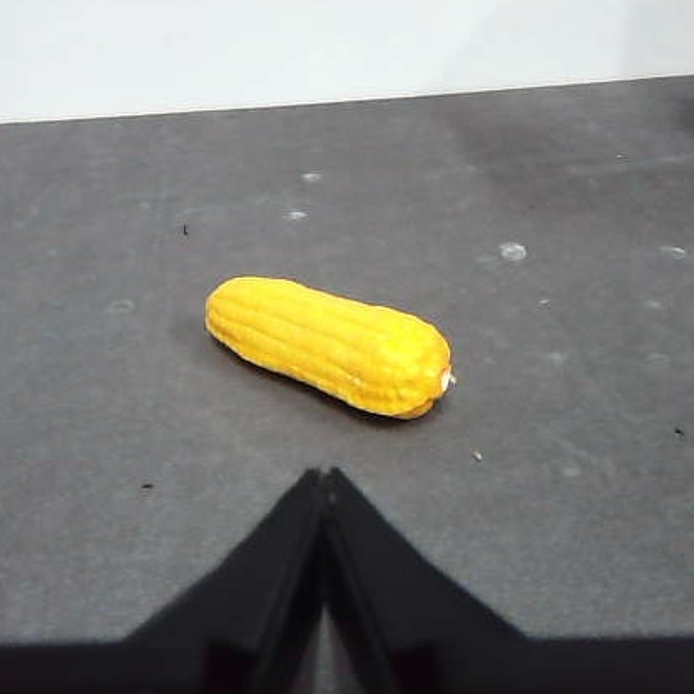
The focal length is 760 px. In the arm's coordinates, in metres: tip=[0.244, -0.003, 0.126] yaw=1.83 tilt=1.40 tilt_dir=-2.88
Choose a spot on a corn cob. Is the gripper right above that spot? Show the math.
Corn cob: pixel (330, 343)
Spot straight below the gripper: below the image
Offset right in the image ≈ 0.000 m
Offset up in the image ≈ 0.185 m
Image right, in the arm's axes = (cos(yaw), sin(yaw)) = (cos(1.83), sin(1.83)) = (-0.256, 0.967)
Image up, in the arm's axes = (-sin(yaw), cos(yaw)) = (-0.967, -0.256)
Move = offset right × image right + offset up × image up = 0.000 × (-0.256, 0.967) + 0.185 × (-0.967, -0.256) = (-0.179, -0.047) m
Target = tip + move = (0.244, -0.003) + (-0.179, -0.047) = (0.065, -0.050) m
Length of the move = √((-0.179)² + (-0.047)²) = 0.185 m
Lined up (within 0.02 m)? 0.185 ≥ 0.02, so no
